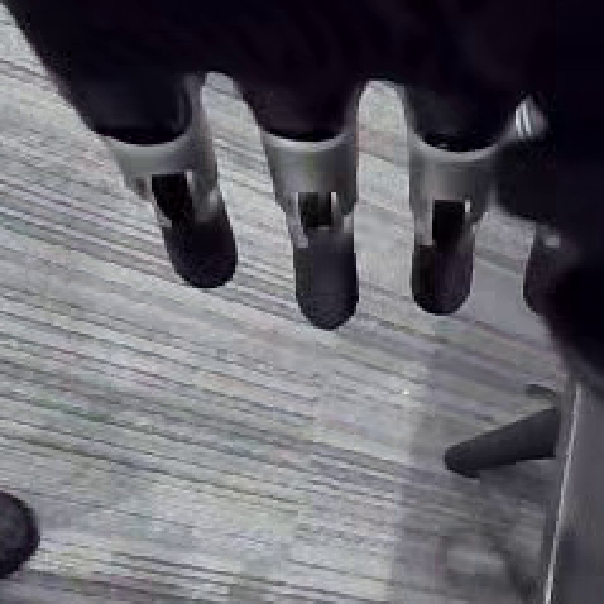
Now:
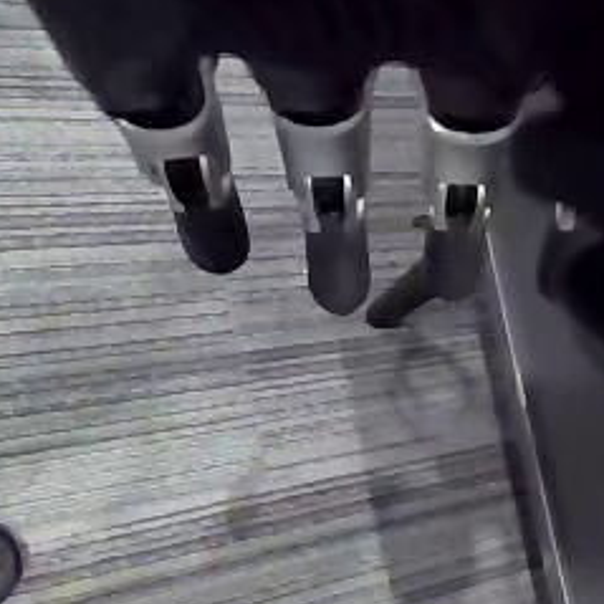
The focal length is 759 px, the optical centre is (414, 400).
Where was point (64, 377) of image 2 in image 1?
[146, 400]
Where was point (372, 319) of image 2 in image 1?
[449, 459]
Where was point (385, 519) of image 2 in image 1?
out of view
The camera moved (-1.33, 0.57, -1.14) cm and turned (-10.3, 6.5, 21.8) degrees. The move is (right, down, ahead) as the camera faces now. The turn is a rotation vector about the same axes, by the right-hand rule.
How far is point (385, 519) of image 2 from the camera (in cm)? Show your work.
Same point in image 1: out of view, so can't triangulate
Depth ≈ 65.2 cm
